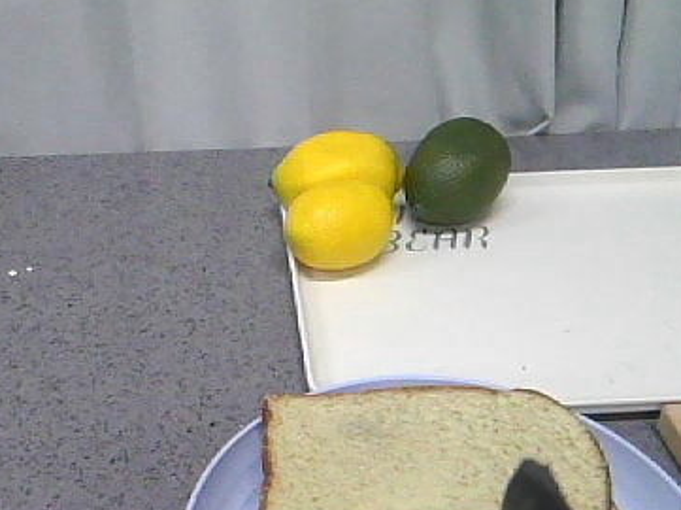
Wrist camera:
What's the z-distance of the green fruit from the camera? Reply in plain English.
61.7 cm.
Hey, how wide's the green fruit? Reply in plain English.
6.8 cm or so.
Estimate the distance from the camera to the top bread slice near (385, 484). Reply in plain English.
Its depth is about 37.5 cm.
From the camera, how far is the tray near (612, 289)? Reply in plain English.
I'd estimate 58.6 cm.
